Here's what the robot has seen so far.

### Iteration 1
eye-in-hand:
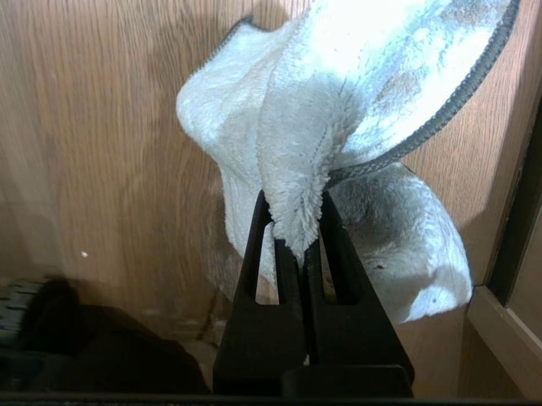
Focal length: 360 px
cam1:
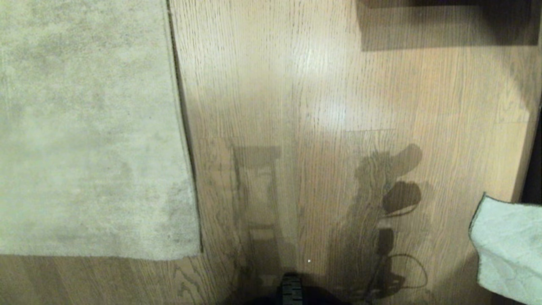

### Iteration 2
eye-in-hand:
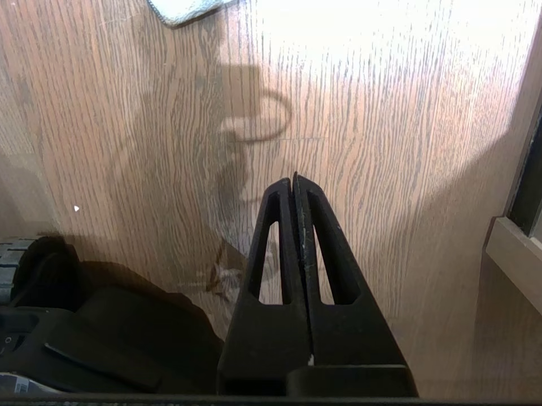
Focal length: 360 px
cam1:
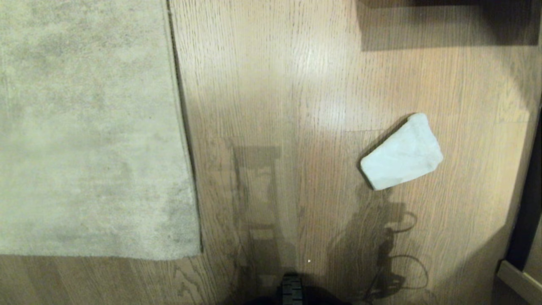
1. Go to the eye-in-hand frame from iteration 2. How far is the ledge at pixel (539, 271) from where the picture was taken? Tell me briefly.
It's 40.8 cm away.

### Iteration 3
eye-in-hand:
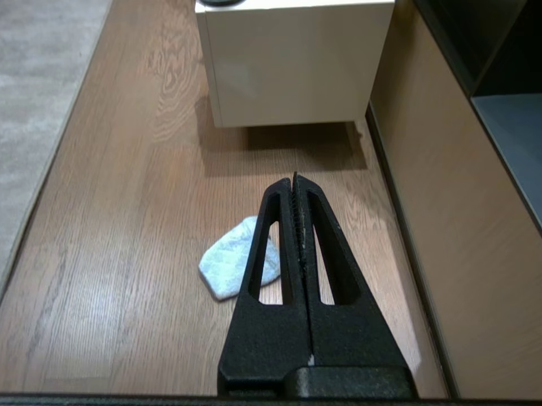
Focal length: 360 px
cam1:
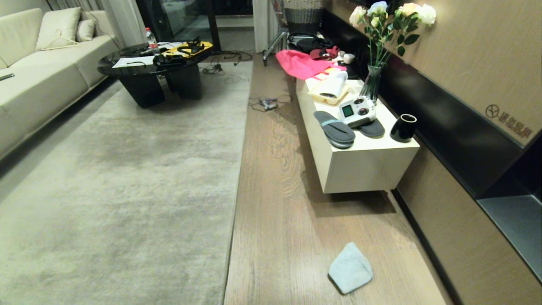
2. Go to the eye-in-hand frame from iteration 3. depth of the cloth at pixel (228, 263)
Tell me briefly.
It's 76.5 cm away.
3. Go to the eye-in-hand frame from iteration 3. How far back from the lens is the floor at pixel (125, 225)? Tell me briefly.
86.4 cm or so.
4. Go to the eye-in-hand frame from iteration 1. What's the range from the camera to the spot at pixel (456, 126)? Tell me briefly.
Depth: 45.5 cm.
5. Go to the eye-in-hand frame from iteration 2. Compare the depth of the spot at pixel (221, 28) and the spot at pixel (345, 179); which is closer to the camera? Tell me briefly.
The spot at pixel (221, 28) is closer to the camera.
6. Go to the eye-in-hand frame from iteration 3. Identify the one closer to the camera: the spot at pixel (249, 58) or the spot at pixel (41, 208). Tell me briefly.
The spot at pixel (249, 58) is in front.
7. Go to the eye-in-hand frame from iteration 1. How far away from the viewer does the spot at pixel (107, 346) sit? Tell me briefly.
Depth: 48.2 cm.
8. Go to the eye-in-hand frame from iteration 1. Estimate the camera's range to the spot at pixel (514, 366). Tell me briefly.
Depth: 43.5 cm.
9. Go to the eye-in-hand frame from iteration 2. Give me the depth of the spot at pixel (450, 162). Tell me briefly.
Looks like 45.9 cm.
